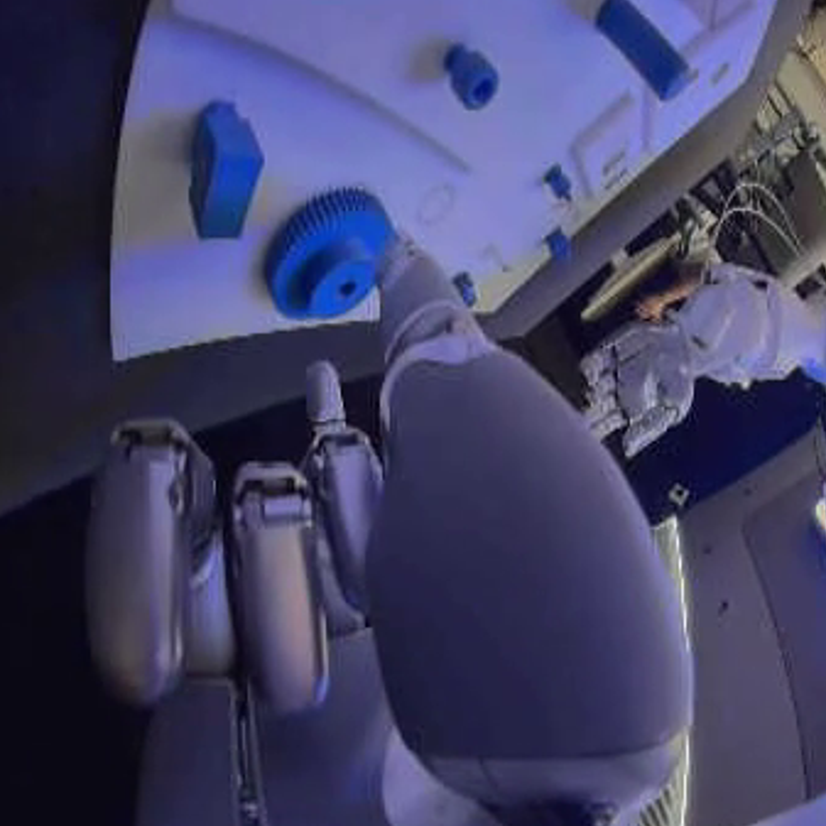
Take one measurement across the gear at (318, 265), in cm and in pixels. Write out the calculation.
Real size ≈ 5.7 cm
Edge pixels: (276, 308), (380, 204)
Apparent size = √((380 − 276)² + (308 − 204)²) = 147 px
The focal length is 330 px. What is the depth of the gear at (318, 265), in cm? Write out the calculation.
Depth = focal length × real size ÷ apparent size = 330 × 5.7 ÷ 147 = 12.8 cm
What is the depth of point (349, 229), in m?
0.122
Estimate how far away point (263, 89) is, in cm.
6.6
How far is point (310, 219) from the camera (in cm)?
11.2
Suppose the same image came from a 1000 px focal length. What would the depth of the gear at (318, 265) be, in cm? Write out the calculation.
Depth = focal length × real size ÷ apparent size = 1000 × 5.7 ÷ 147 = 38.8 cm
